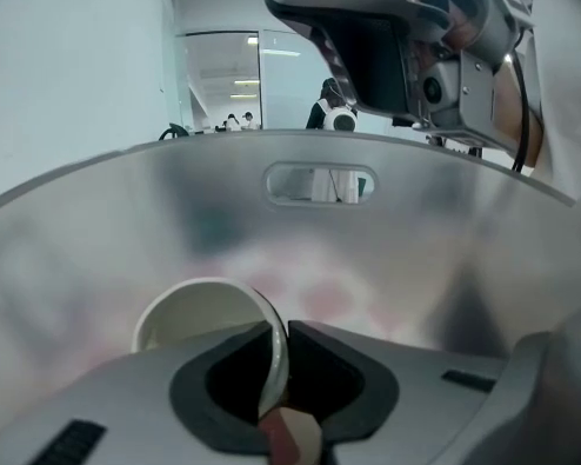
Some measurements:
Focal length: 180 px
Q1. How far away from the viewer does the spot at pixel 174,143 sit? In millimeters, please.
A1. 112 mm

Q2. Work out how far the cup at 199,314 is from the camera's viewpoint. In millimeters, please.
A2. 124 mm

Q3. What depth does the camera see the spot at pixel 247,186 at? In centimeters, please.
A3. 13.1 cm

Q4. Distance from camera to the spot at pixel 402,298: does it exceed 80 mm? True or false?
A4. true

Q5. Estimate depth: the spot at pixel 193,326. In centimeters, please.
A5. 12.1 cm

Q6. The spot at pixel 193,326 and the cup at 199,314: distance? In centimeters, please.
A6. 1.2 cm

